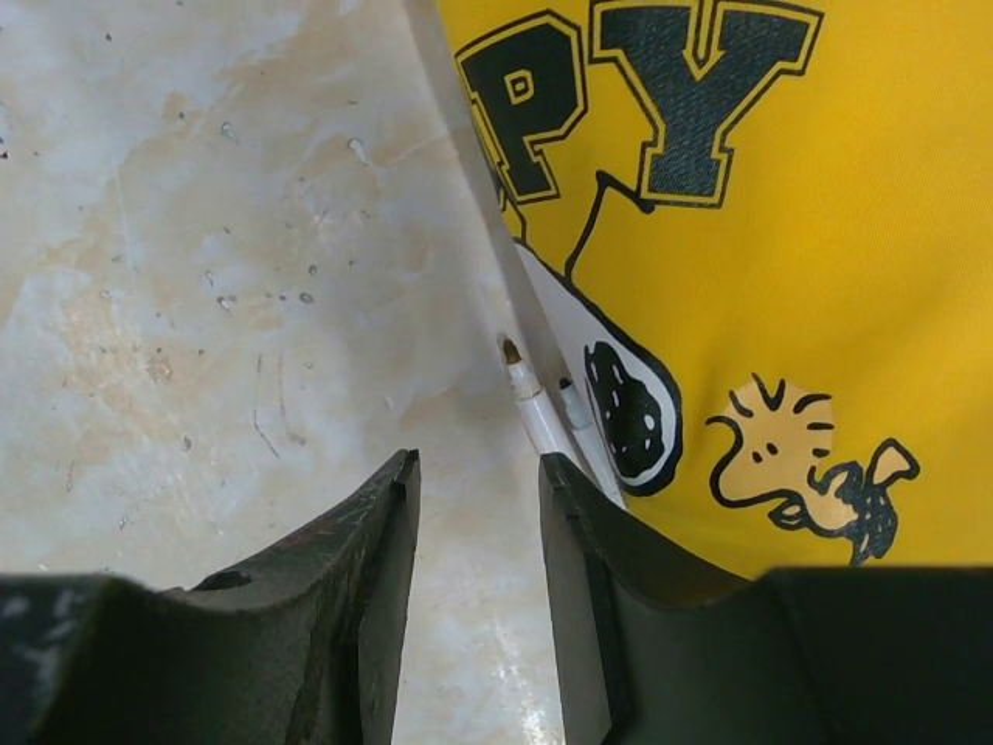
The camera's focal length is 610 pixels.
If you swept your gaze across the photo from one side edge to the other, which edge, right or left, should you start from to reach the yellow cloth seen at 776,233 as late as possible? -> left
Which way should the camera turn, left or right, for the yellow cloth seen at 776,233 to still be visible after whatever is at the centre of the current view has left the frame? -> right
